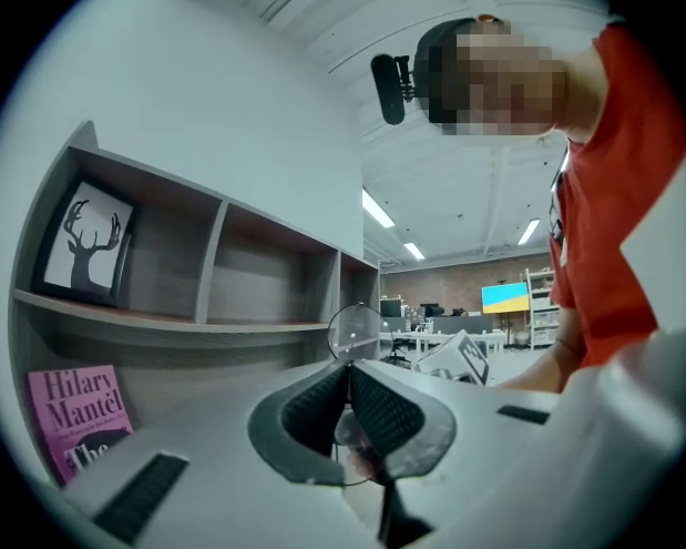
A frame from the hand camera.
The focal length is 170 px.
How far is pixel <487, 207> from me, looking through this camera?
2232 mm
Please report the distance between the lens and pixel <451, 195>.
2177 mm
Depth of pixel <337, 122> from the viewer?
845 mm
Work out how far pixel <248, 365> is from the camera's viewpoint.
346 mm
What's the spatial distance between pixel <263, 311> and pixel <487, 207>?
3463 mm
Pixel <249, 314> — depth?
374 mm
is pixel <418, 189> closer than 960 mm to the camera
No
